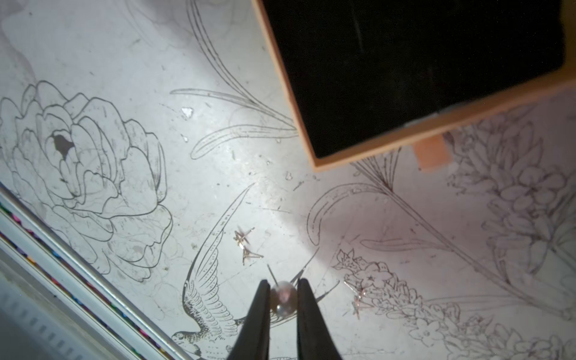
How do the spot at pixel column 95, row 222 and the pearl earring at column 283, row 299 compare, which is closer to the camera?
pearl earring at column 283, row 299
Depth comparison between the spot at pixel column 55, row 235 and the spot at pixel column 422, row 207: which is farther?
spot at pixel column 55, row 235
Where along the depth axis is the spot at pixel column 402, row 172, counting from the camera in m? Leave out the unit.
0.101
What distance separates the spot at pixel column 509, row 222 from the camera in m? Leave out the unit.
0.100
